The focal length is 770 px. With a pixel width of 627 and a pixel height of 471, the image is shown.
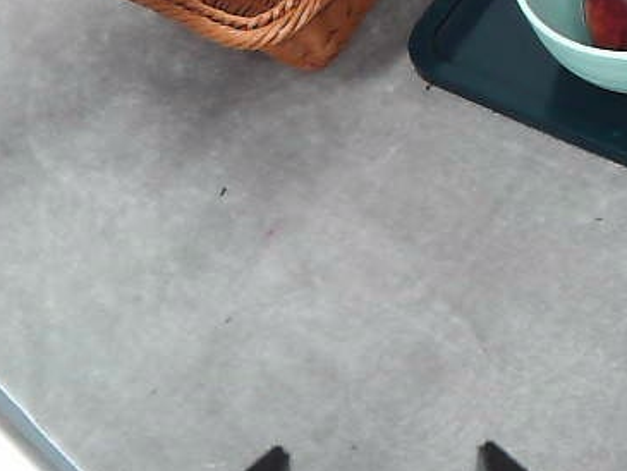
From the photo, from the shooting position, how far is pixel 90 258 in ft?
1.449

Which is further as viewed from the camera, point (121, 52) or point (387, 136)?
point (121, 52)

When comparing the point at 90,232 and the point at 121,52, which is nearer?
the point at 90,232

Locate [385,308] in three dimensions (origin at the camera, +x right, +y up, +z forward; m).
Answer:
(0.033, -0.033, 0.349)

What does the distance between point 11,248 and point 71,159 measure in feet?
0.210

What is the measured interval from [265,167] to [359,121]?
0.057 m

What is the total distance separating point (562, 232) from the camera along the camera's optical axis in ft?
1.086

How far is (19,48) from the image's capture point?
0.565 meters

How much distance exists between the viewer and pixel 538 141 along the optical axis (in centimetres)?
35.9

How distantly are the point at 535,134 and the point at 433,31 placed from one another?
0.087m

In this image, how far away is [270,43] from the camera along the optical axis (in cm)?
37.7

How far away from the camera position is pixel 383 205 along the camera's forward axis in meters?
0.377

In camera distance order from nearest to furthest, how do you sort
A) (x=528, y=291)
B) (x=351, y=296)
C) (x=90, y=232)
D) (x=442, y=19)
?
1. (x=528, y=291)
2. (x=351, y=296)
3. (x=442, y=19)
4. (x=90, y=232)

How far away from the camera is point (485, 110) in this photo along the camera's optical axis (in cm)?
37.9

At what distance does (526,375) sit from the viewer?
0.307 meters

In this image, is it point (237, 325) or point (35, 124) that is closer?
point (237, 325)

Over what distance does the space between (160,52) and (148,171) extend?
0.089m

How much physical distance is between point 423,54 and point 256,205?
117 millimetres

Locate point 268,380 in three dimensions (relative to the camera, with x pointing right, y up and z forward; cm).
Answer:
(-2.1, -6.7, 35.7)

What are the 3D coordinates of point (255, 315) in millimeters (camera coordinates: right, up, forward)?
(-28, -39, 378)

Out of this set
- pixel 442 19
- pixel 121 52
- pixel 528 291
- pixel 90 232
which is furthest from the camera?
pixel 121 52

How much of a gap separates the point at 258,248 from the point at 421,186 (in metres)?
0.089

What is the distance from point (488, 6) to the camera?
0.406 m
